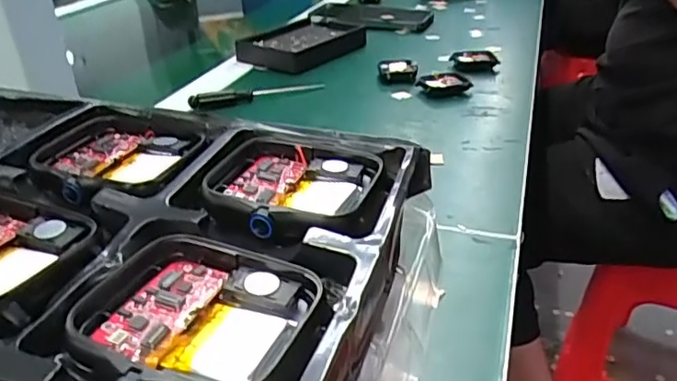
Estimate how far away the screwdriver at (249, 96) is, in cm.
56.4
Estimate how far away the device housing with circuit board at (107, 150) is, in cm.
17.3
